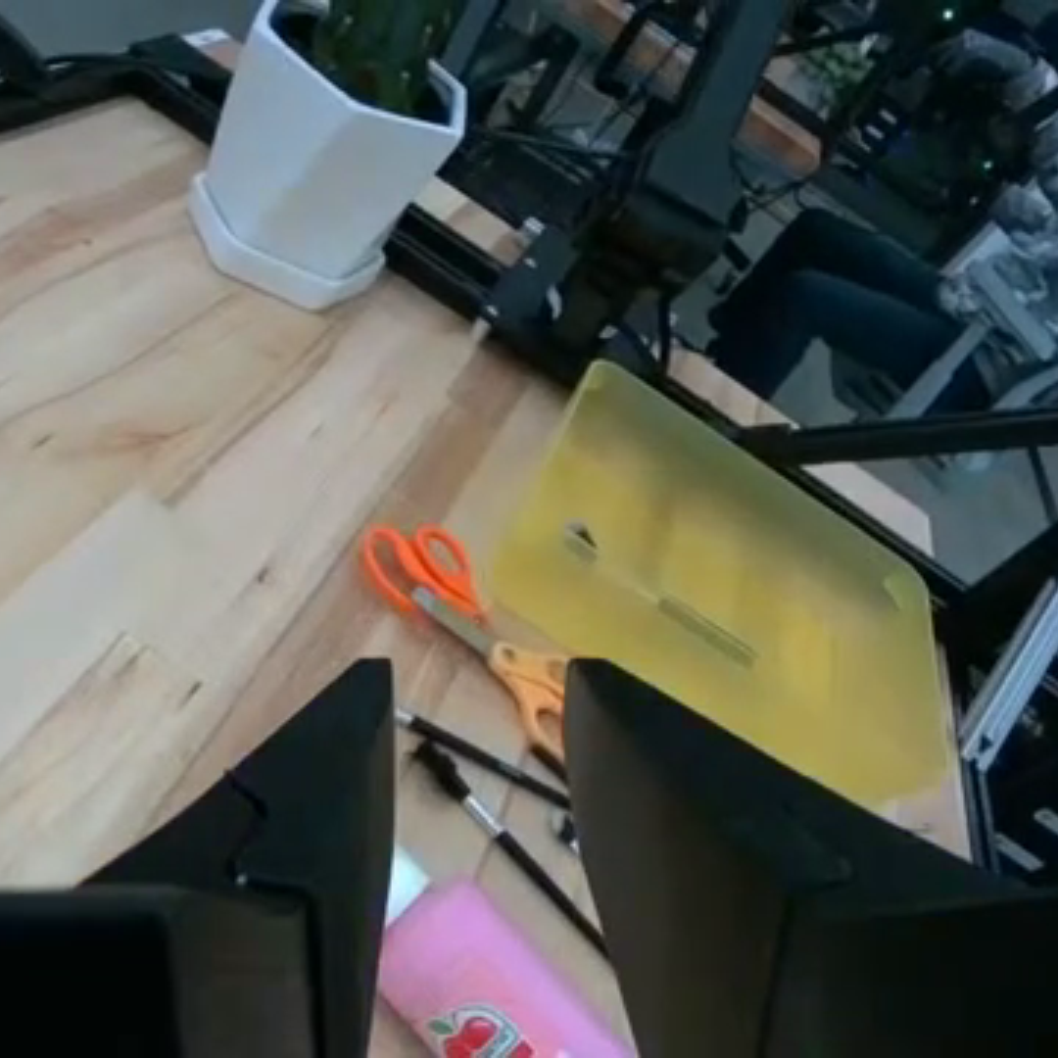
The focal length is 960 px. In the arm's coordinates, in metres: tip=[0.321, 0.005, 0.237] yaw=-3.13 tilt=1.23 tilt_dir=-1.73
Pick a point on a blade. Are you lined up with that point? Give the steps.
Blade: at (462, 627)
Spot straight below the gripper: below the picture
Offset right in the picture: about 0.132 m
Offset up in the picture: about 0.261 m
Picture right, in the arm's axes = (cos(yaw), sin(yaw)) = (cos(-3.13), sin(-3.13)) = (-1.000, -0.012)
Picture up, in the arm's axes = (-sin(yaw), cos(yaw)) = (0.012, -1.000)
Move = offset right * picture right + offset up * picture up = 0.132 * (-1.000, -0.012) + 0.261 * (0.012, -1.000) = (-0.129, -0.263) m
New position = tip + move = (0.321, 0.005) + (-0.129, -0.263) = (0.192, -0.258) m
Distance to move = sqrt((-0.129)^2 + (-0.263)^2) = 0.293 m
Lined up (within 0.02 m)? 0.293 >= 0.02, so no
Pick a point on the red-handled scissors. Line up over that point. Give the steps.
Red-handled scissors: at (430, 553)
Spot straight below the gripper: below the picture
Offset right in the picture: about 0.114 m
Offset up in the picture: about 0.306 m
Picture right, in the arm's axes = (cos(yaw), sin(yaw)) = (cos(-3.13), sin(-3.13)) = (-1.000, -0.012)
Picture up, in the arm's axes = (-sin(yaw), cos(yaw)) = (0.012, -1.000)
Move = offset right * picture right + offset up * picture up = 0.114 * (-1.000, -0.012) + 0.306 * (0.012, -1.000) = (-0.110, -0.307) m
New position = tip + move = (0.321, 0.005) + (-0.110, -0.307) = (0.211, -0.302) m
Distance to move = sqrt((-0.110)^2 + (-0.307)^2) = 0.326 m
Lined up before the move (within 0.02 m)? 0.326 >= 0.02, so no
